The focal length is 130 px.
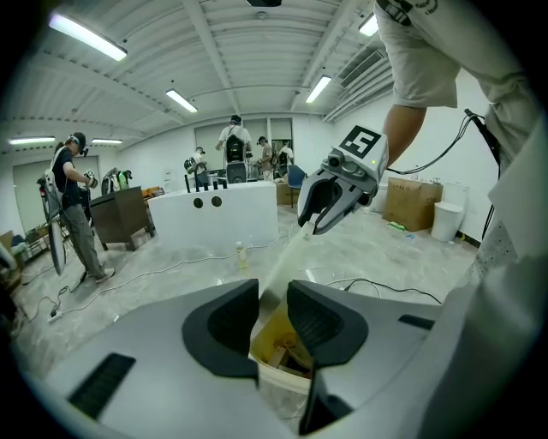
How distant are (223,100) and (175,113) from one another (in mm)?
1530

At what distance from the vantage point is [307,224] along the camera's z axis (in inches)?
7.83

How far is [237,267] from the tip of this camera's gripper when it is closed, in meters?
0.990

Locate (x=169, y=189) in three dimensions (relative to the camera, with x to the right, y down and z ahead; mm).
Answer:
(-3838, -1040, 4042)

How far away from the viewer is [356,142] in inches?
6.82

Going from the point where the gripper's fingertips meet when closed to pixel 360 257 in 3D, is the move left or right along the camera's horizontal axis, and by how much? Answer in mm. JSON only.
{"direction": "right", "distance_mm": 758}

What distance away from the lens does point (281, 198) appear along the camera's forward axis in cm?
281.7

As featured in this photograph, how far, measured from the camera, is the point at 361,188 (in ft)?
0.592

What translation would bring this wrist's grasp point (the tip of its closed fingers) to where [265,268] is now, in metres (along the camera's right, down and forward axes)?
(-0.061, 0.351, 0.866)

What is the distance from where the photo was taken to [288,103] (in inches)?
134.33

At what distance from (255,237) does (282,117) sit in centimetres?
455.2

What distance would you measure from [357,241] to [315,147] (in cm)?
425.8

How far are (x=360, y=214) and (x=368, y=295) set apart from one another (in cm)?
173.5

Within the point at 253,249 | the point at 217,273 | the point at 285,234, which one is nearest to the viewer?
the point at 217,273

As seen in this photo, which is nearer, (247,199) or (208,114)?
(247,199)

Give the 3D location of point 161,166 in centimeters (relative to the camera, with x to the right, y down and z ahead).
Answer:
(-410.2, -185.9, 377.0)

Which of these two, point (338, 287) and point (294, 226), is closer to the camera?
point (338, 287)

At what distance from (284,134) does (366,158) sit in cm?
496.6

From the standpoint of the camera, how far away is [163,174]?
3874 mm

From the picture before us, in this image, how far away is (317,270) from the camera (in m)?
0.921

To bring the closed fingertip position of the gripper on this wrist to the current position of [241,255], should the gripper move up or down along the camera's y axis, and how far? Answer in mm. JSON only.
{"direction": "down", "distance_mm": 235}

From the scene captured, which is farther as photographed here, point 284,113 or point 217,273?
point 284,113

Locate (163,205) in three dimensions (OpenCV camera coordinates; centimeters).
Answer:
(-122.6, -13.1, 120.7)

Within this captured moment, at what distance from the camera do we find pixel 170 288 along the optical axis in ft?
2.404

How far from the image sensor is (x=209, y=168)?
4.247m

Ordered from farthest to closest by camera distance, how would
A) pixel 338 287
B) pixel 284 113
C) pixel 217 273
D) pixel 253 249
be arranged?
pixel 284 113, pixel 253 249, pixel 217 273, pixel 338 287

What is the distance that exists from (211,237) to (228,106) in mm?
4231
